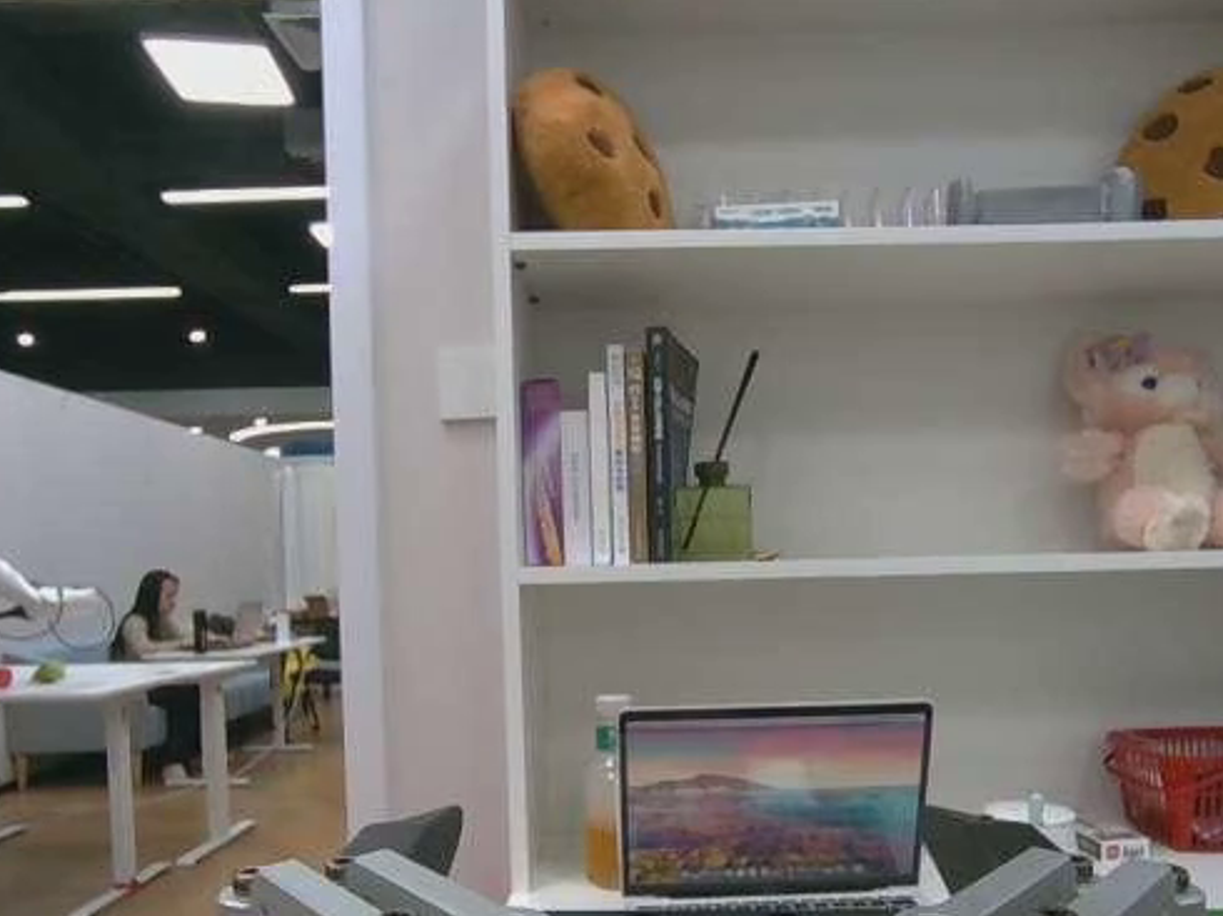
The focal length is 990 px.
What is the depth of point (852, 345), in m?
1.236
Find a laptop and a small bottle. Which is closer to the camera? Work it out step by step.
Laptop: pixel (784, 804), depth ~ 94.4 cm
Small bottle: pixel (602, 842), depth ~ 104.7 cm
Comparison: 94.4 < 104.7
Closer to the camera: laptop
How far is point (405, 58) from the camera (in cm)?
122.5
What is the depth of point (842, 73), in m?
1.221
